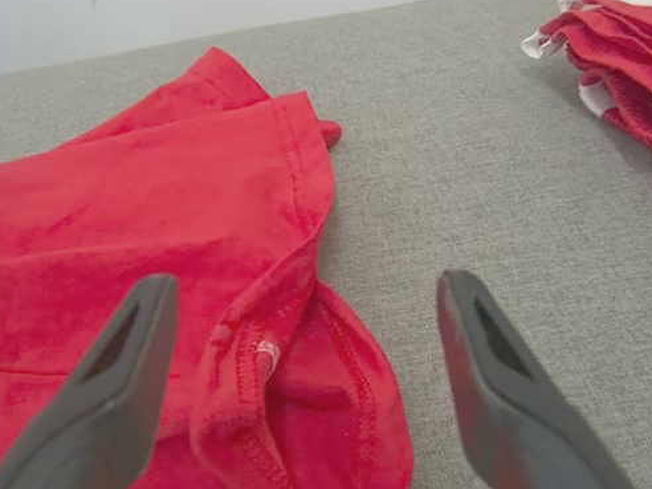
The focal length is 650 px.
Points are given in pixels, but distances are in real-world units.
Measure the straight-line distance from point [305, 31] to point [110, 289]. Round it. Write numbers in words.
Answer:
Twenty-eight centimetres
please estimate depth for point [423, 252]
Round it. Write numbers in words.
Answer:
Twenty-four centimetres
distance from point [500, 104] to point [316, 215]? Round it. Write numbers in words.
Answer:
Thirteen centimetres
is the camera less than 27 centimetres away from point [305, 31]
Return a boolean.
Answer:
False
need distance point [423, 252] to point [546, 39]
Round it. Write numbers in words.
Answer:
Fourteen centimetres
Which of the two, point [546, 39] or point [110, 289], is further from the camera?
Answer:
Point [546, 39]
